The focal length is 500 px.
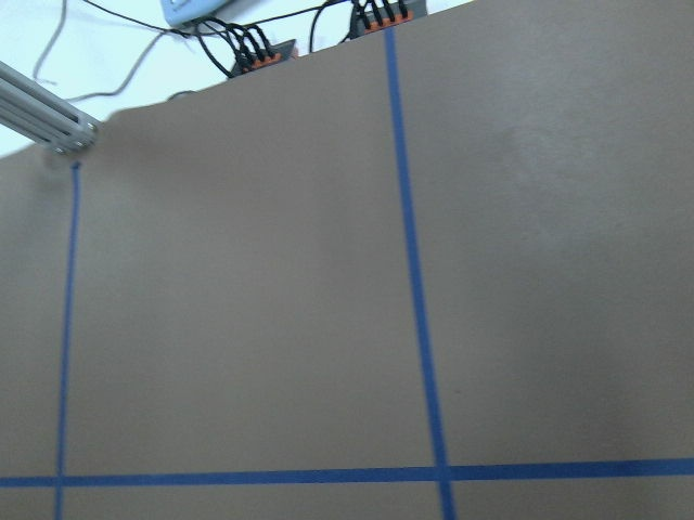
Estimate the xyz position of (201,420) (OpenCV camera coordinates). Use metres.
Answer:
(-0.145, 0.162, 0.498)

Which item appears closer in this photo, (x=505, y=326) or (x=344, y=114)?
(x=505, y=326)

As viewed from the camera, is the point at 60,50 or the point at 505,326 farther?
the point at 60,50

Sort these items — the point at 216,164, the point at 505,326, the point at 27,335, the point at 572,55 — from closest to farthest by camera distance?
the point at 505,326 → the point at 572,55 → the point at 216,164 → the point at 27,335

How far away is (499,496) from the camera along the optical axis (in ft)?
1.167

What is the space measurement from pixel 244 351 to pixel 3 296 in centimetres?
35.9

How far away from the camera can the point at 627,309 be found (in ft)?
1.131

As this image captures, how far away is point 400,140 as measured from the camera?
466 mm

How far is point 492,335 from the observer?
0.384m

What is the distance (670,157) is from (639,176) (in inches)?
0.91

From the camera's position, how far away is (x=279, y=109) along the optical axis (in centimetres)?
54.7

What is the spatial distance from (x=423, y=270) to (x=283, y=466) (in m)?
0.216

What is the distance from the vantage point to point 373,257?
451 millimetres

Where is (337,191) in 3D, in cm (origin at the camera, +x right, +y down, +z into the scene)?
(-0.9, -6.5, 48.8)

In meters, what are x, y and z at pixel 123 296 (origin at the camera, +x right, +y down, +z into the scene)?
(-0.256, 0.044, 0.570)

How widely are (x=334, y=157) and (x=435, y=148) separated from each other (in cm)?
10.6

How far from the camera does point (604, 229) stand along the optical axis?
1.193 feet

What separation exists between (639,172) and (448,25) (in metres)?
0.224

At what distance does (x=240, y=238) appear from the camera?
53.4 cm

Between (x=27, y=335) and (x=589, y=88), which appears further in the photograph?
(x=27, y=335)

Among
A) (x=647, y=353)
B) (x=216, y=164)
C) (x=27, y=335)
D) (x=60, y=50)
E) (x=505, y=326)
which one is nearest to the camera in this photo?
(x=647, y=353)

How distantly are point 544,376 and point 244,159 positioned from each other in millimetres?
377

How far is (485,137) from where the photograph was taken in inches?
16.79
